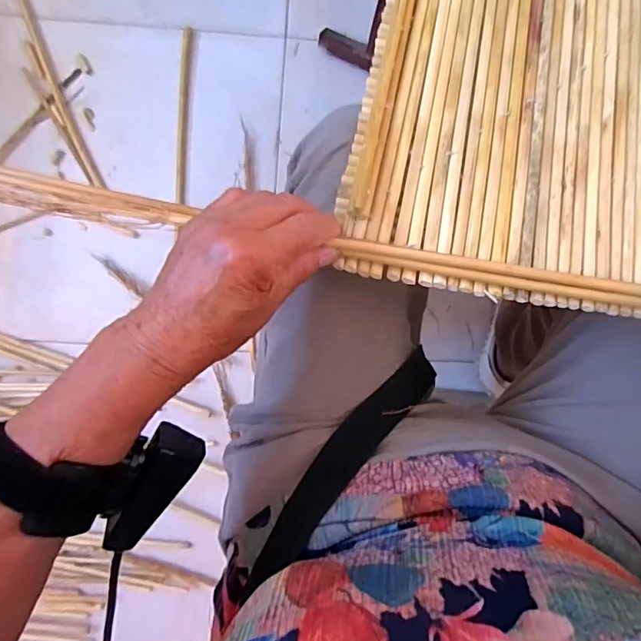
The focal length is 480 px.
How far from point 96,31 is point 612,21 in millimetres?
736

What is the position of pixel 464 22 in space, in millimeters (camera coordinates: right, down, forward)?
(113, -230, 338)

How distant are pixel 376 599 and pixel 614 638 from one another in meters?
0.103

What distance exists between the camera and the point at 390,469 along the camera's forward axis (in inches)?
13.04

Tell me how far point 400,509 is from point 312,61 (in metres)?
0.670

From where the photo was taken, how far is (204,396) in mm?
790

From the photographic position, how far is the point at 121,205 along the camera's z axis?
32.8 centimetres

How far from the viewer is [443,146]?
0.319 m

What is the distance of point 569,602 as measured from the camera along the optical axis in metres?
0.211

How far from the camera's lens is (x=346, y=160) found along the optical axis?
338 millimetres

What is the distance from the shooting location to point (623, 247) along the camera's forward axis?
0.934 feet

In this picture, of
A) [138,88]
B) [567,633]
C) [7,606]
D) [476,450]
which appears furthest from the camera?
[138,88]

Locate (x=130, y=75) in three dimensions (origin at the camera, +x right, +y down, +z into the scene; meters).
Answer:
(-0.276, -0.376, 0.771)

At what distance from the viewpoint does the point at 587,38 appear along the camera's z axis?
31.6 centimetres

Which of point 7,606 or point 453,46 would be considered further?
point 453,46

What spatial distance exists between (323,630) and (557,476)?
202mm

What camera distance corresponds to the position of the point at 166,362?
10.84 inches

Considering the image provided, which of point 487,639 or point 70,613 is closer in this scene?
point 487,639

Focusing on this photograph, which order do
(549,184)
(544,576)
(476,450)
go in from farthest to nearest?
(476,450) → (549,184) → (544,576)

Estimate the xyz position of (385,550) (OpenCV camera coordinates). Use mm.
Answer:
(38, 120, 258)

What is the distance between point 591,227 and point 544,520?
0.633 ft

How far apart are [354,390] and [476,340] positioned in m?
0.405

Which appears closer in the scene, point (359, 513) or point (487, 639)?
point (487, 639)
